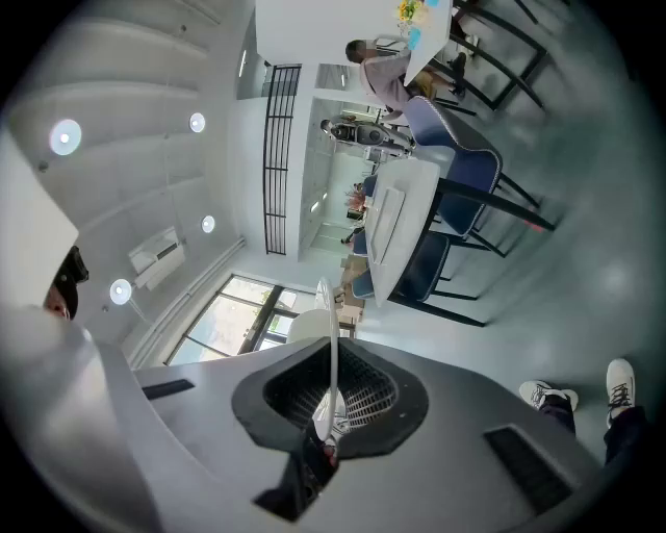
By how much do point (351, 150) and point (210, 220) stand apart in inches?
226.60

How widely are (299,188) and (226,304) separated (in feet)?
13.761

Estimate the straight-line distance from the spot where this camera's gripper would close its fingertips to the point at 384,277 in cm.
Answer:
62.8

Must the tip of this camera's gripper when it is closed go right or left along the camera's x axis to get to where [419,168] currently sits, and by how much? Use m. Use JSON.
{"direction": "right", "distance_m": 0.313}

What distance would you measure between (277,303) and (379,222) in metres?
4.578

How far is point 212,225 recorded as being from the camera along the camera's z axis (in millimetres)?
4173

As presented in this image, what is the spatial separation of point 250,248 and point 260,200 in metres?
2.202

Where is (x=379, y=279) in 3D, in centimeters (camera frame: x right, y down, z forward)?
(21.7, 8.5, 77.2)

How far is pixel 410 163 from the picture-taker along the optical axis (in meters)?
0.577

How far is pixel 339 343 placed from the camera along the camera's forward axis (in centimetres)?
9.7

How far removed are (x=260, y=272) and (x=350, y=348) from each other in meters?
5.830

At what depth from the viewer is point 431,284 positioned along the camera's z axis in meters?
0.781

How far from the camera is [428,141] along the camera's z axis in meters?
0.558

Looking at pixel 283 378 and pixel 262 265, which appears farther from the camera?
pixel 262 265

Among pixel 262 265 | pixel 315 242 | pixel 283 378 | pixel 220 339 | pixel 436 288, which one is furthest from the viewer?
pixel 315 242

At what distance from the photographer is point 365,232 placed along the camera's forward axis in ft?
4.745

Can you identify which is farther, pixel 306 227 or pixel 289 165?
pixel 306 227

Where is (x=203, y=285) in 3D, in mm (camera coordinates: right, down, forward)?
(-4133, 722, 4042)

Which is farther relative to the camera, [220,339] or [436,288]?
[220,339]

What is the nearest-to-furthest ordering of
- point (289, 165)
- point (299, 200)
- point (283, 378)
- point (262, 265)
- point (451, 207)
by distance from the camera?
point (283, 378), point (451, 207), point (289, 165), point (299, 200), point (262, 265)

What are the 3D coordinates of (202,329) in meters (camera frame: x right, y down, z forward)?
(-3.715, 1.861, 3.414)

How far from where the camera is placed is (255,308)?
4.338 m

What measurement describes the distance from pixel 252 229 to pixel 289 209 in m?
1.753

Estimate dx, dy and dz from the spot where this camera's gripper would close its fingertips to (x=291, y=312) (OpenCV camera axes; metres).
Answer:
(-1.305, 1.439, 4.363)

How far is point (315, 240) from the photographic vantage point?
22.202 feet

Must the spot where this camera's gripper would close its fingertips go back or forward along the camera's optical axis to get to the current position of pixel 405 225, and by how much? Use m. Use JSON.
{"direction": "forward", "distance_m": 0.459}

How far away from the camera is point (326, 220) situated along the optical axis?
737.2 centimetres
